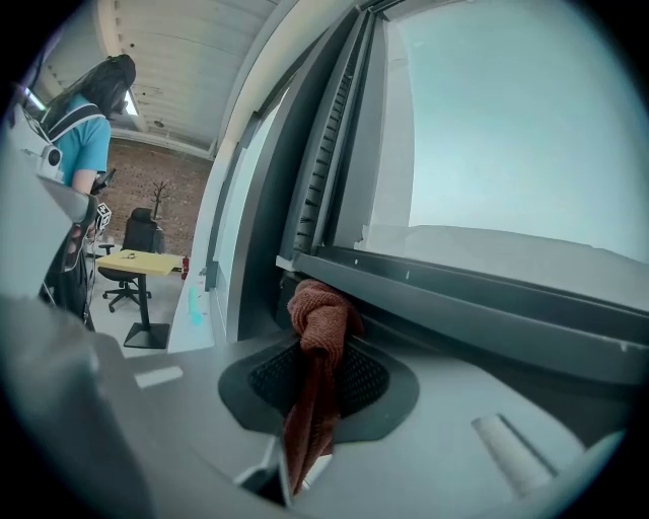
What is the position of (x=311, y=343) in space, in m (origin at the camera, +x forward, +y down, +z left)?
(0.078, 0.049, 0.007)

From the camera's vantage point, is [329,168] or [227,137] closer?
[329,168]

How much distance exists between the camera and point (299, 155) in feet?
0.501

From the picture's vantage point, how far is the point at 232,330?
0.160 m

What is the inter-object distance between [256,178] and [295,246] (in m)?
0.109

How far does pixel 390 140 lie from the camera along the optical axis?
16.5cm

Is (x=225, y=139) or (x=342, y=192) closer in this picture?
(x=342, y=192)

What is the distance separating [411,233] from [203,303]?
65.91 inches

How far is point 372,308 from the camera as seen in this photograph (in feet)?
0.323

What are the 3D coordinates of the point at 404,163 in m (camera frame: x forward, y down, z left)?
(0.152, -0.106, -0.092)

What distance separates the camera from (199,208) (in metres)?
2.540

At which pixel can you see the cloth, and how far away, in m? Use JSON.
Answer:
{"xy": [315, 323], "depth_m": 0.086}

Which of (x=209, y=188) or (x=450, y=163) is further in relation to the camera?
(x=209, y=188)

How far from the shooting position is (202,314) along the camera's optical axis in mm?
1008

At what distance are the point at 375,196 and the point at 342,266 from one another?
125 mm

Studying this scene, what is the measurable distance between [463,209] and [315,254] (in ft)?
0.469

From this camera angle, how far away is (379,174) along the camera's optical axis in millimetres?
174

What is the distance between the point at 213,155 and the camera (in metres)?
2.460
